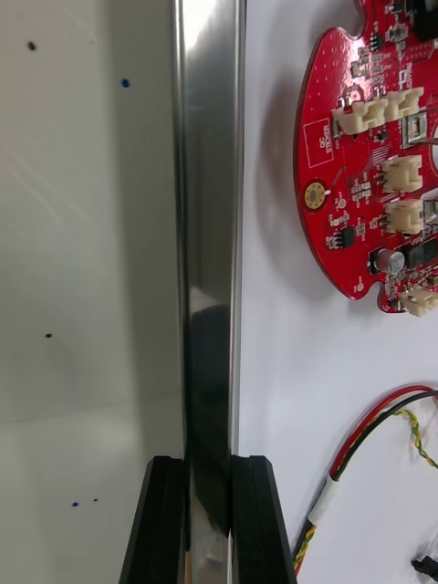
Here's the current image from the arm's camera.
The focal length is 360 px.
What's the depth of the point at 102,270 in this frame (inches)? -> About 4.3 inches
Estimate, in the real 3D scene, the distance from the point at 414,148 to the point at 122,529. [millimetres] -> About 184 millimetres
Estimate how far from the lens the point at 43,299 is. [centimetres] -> About 10.6 centimetres
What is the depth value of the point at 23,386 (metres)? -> About 0.112 metres
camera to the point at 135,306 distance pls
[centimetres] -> About 11.5 centimetres
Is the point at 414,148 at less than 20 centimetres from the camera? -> Yes
